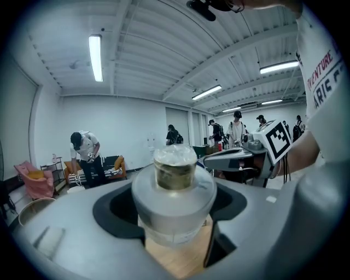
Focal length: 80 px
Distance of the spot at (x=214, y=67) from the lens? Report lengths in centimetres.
Depth: 174.1 cm.

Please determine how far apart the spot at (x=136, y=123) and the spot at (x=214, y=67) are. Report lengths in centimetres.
The distance is about 314.3 cm.

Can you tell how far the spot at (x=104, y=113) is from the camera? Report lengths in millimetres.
Maybe 2253 mm.

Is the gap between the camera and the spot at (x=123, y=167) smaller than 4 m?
yes

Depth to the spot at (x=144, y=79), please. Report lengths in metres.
That's 2.186 m.

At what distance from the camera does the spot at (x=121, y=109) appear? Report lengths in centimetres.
261.0 cm from the camera.

